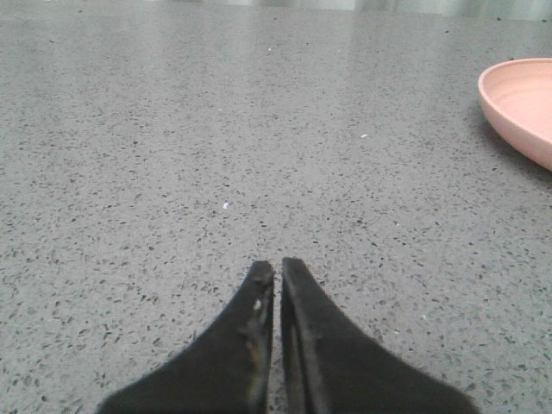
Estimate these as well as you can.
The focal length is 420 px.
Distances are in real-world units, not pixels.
straight-line distance the spot at (96, 221) to the spot at (503, 330) ... 18.6 centimeters.
the spot at (237, 326)–the spot at (296, 218) distance ... 14.1 centimeters.
the spot at (96, 221) depth (from camera) ... 21.1 centimeters.
viewer distance to the spot at (237, 326) ... 7.8 centimeters.
line length the spot at (379, 360) to the spot at (216, 96) ... 30.4 centimeters.
